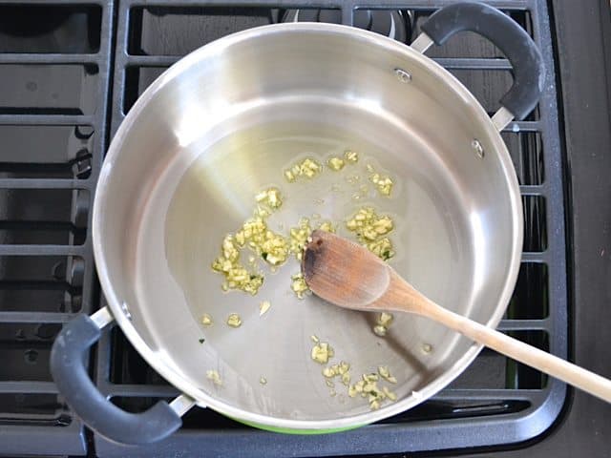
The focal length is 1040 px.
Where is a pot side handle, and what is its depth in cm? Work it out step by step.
Location: (92, 396)
Edge pixels: (57, 335), (148, 443)
Span in the image = sqrt((148 - 57)^2 + (443 - 335)^2) = 141 px
Real span: about 8.5 cm
Depth = focal length * real span / span in the image = 1040 * 8.5 / 141 = 62.7 cm
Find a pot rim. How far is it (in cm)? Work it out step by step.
Location: (233, 408)
Edge pixels: (95, 256), (519, 206)
Span in the image = sqrt((519 - 95)^2 + (256 - 206)^2) = 427 px
Real span: about 28.0 cm
Depth = focal length * real span / span in the image = 1040 * 28.0 / 427 = 68.2 cm
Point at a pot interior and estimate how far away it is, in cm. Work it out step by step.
Location: (250, 155)
Edge pixels: (101, 246), (514, 186)
Span in the image = sqrt((514 - 101)^2 + (246 - 186)^2) = 417 px
Real span: about 31.1 cm
Depth = focal length * real span / span in the image = 1040 * 31.1 / 417 = 77.6 cm
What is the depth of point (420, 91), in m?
0.783
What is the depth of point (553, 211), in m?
0.735
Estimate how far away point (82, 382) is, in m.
0.631
